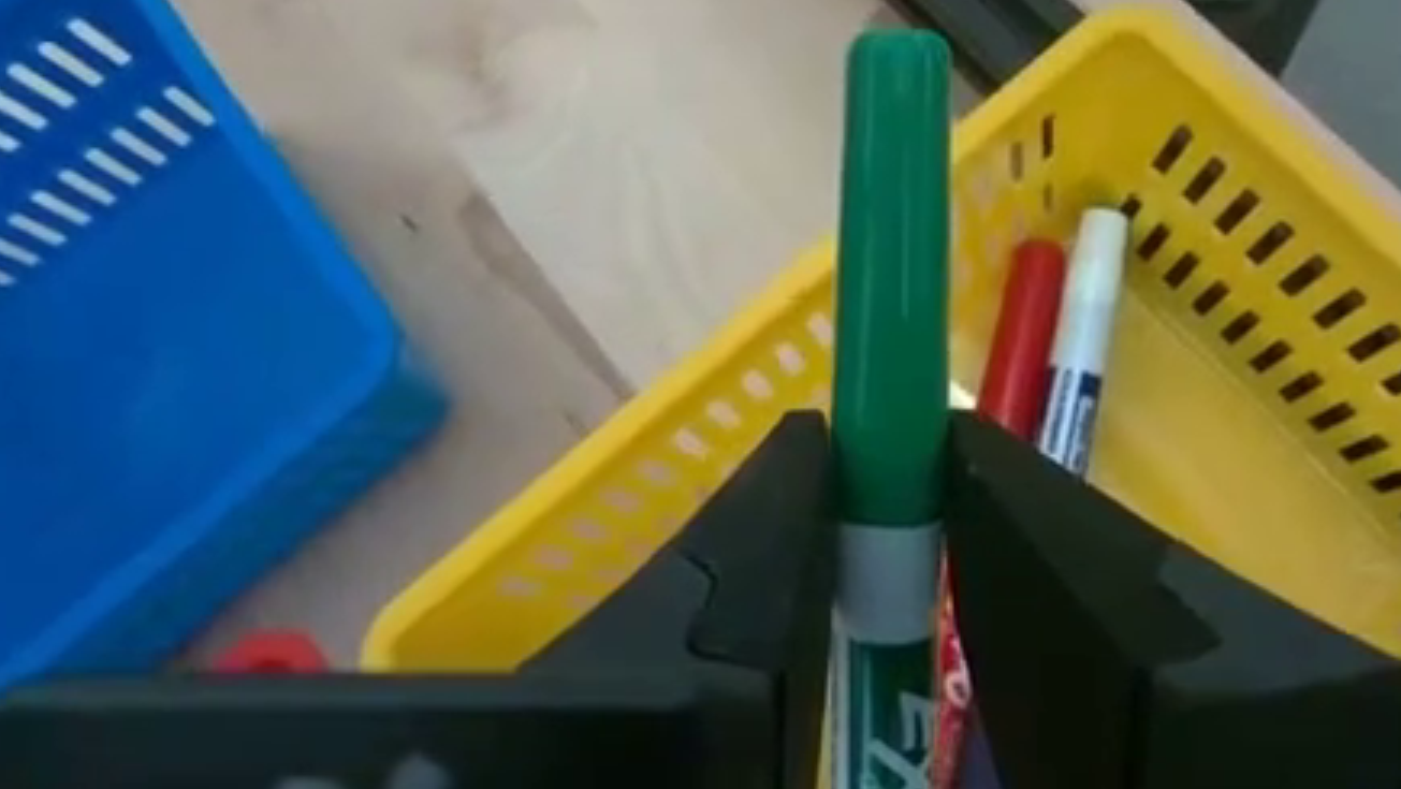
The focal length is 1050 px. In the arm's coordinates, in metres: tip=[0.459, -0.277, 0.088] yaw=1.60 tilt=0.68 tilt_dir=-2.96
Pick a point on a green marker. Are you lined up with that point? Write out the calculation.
Green marker: at (896, 262)
Where the gripper would land if lowered straight down: (883, 443)
Gap right in the image ≈ 0.002 m
Gap up in the image ≈ 0.015 m
Image right, in the arm's axes = (cos(yaw), sin(yaw)) = (cos(1.60), sin(1.60)) = (-0.029, 1.000)
Image up, in the arm's axes = (-sin(yaw), cos(yaw)) = (-1.000, -0.029)
Move = gap right · image right + gap up · image up = 0.002 · (-0.029, 1.000) + 0.015 · (-1.000, -0.029) = (-0.015, 0.002) m
Target = tip + move = (0.459, -0.277) + (-0.015, 0.002) = (0.444, -0.275) m
Distance to move = √((-0.015)² + 0.002²) = 0.015 m
Lined up (within 0.02 m)? 0.015 < 0.02, so yes
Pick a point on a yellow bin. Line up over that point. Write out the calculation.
Yellow bin: at (1296, 423)
Where the gripper would land if lowered straight down: (883, 443)
Gap right in the image ≈ 0.070 m
Gap up in the image ≈ 0.015 m
Image right, in the arm's axes = (cos(yaw), sin(yaw)) = (cos(1.60), sin(1.60)) = (-0.029, 1.000)
Image up, in the arm's axes = (-sin(yaw), cos(yaw)) = (-1.000, -0.029)
Move = gap right · image right + gap up · image up = 0.070 · (-0.029, 1.000) + 0.015 · (-1.000, -0.029) = (-0.017, 0.070) m
Target = tip + move = (0.459, -0.277) + (-0.017, 0.070) = (0.442, -0.207) m
Distance to move = √((-0.017)² + 0.070²) = 0.072 m
Lined up before the move (within 0.02 m)? 0.072 ≥ 0.02, so no
